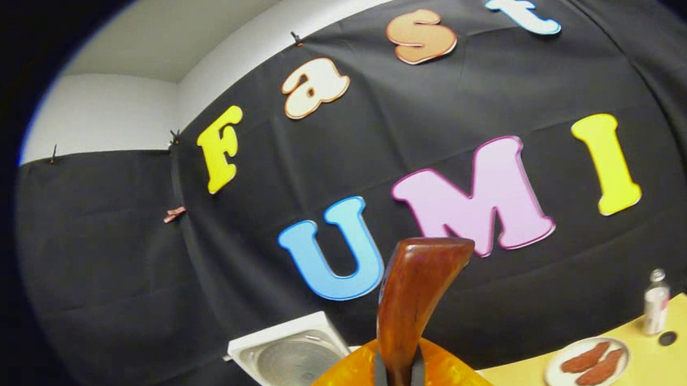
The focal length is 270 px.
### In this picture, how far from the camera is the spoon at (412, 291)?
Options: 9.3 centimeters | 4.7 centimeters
9.3 centimeters

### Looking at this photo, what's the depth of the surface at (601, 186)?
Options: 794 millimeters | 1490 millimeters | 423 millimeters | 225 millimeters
423 millimeters

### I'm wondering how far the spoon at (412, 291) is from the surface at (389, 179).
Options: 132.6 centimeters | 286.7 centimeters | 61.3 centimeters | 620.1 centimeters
61.3 centimeters

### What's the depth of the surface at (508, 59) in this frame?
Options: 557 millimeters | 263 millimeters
557 millimeters

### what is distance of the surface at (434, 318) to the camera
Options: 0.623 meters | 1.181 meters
0.623 meters

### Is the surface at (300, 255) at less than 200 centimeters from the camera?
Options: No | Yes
Yes

